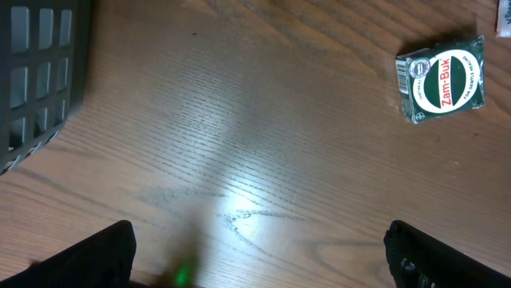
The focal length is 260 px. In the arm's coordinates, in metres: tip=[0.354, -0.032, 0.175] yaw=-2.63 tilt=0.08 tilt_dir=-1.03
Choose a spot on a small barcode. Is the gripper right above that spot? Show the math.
Small barcode: pixel (400, 63)
Going straight down, the gripper lands at: (257, 111)
Offset right in the image ≈ 0.130 m
Offset up in the image ≈ 0.051 m
Image right, in the arm's axes = (cos(yaw), sin(yaw)) = (cos(-2.63), sin(-2.63)) = (-0.872, -0.490)
Image up, in the arm's axes = (-sin(yaw), cos(yaw)) = (0.490, -0.872)
Move = offset right · image right + offset up · image up = 0.130 · (-0.872, -0.490) + 0.051 · (0.490, -0.872) = (-0.088, -0.108) m
New position = tip + move = (0.354, -0.032) + (-0.088, -0.108) = (0.266, -0.140) m
Length of the move = √((-0.088)² + (-0.108)²) = 0.139 m
Lined up (within 0.02 m)? 0.139 ≥ 0.02, so no
